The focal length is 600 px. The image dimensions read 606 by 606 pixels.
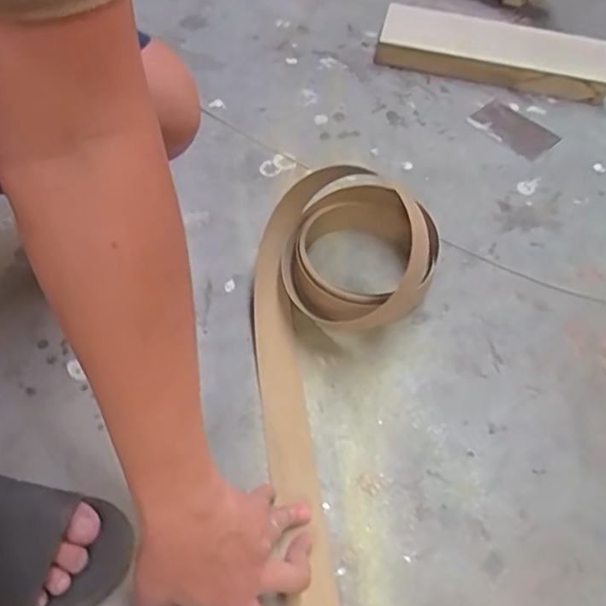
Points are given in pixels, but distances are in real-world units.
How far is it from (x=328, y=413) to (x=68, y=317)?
0.323m

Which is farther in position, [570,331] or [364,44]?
[364,44]

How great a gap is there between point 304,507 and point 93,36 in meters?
0.419

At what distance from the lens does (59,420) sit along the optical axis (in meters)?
0.569

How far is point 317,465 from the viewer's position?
568 millimetres

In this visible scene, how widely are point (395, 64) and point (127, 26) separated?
705 mm

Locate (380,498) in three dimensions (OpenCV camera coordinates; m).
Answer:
(0.071, 0.179, 0.554)

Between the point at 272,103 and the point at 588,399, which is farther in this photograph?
the point at 272,103

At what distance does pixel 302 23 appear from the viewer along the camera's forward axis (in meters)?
0.979

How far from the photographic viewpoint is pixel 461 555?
1.748 feet

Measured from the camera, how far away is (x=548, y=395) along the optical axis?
63.1 centimetres

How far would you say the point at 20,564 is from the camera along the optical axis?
47.1 cm

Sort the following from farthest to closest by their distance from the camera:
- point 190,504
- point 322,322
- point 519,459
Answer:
point 322,322 → point 519,459 → point 190,504

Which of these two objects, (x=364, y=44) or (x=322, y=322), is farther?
(x=364, y=44)

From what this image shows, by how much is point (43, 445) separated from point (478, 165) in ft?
2.065

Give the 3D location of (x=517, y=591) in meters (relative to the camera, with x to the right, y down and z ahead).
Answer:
(0.182, 0.244, 0.519)

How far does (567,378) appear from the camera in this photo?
0.645 m

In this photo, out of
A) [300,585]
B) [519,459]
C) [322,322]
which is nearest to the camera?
[300,585]

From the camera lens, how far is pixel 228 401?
1.974ft

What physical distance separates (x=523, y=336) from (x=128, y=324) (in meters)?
0.482

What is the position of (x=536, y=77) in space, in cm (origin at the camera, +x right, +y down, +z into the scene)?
(35.1, -34.0, 90.4)

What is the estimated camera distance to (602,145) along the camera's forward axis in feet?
2.803

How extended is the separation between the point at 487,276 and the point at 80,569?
0.525 metres
